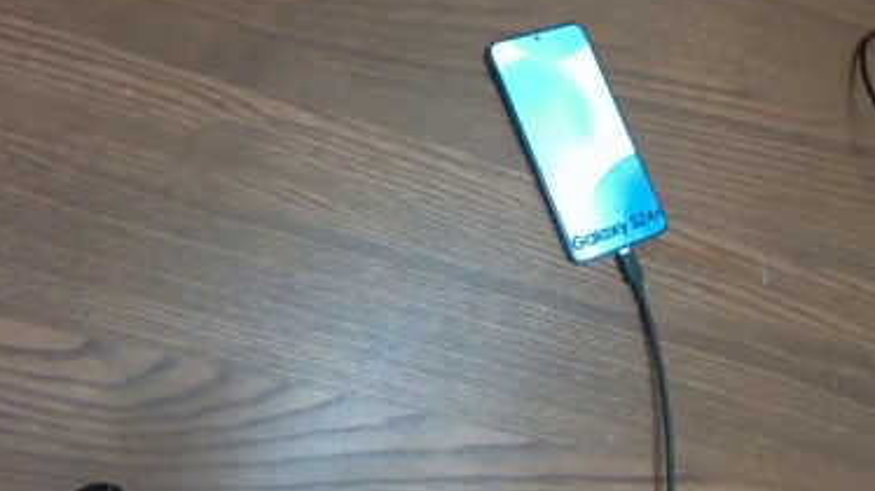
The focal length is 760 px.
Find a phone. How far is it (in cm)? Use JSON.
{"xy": [543, 66], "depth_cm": 50.6}
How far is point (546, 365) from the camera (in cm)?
46.9
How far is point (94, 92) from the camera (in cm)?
42.2
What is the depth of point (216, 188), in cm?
43.2
